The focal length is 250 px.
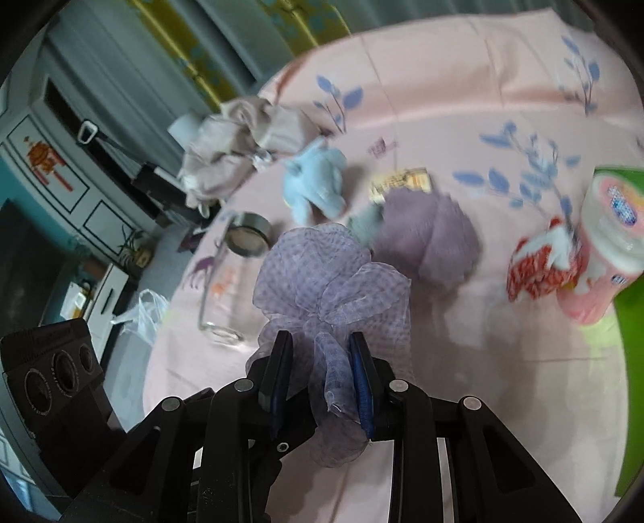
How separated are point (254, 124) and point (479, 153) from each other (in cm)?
44.5

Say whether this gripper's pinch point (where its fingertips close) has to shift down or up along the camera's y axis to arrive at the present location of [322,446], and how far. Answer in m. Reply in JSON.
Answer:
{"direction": "down", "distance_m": 0.053}

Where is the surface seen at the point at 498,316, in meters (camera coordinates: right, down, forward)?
(0.142, 0.033, 0.158)

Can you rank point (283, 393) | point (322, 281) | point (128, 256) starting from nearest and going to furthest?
1. point (283, 393)
2. point (322, 281)
3. point (128, 256)

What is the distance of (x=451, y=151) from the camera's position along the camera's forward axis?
0.945 ft

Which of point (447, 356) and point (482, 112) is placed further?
point (482, 112)

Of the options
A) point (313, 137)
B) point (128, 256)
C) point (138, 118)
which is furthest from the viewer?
point (128, 256)

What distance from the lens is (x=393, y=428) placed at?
6.4 cm

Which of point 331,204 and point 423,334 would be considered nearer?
point 423,334

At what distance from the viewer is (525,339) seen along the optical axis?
0.448ft

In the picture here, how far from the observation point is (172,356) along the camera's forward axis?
1.032 ft

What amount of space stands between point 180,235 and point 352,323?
201.2 cm

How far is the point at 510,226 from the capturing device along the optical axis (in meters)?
0.189

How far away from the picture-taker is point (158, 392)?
11.28 inches

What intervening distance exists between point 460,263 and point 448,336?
5.8 centimetres

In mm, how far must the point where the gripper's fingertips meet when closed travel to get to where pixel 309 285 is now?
32

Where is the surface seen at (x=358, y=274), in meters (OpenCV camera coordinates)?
(0.020, 0.000, 0.132)

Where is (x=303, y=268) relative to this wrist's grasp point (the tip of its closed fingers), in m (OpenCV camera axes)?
(-0.010, -0.040, 0.008)

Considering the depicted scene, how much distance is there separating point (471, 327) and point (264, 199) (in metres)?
0.390

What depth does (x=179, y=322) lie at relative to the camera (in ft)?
1.155

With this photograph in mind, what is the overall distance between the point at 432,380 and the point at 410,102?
1.635 feet

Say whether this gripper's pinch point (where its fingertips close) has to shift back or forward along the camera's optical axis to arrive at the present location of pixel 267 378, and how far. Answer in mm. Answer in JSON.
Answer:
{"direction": "back", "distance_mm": 47}

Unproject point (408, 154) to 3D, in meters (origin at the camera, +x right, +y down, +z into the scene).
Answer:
(0.134, -0.181, 0.325)

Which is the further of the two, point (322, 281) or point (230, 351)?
point (230, 351)

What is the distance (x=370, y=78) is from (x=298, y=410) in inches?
21.90

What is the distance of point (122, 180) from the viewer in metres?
1.577

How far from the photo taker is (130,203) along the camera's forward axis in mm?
1756
